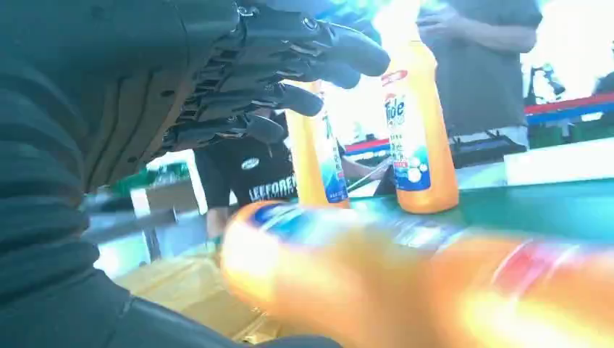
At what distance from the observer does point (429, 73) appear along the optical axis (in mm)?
450

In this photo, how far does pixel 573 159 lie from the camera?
513 millimetres

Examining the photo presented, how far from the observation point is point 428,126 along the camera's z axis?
439mm
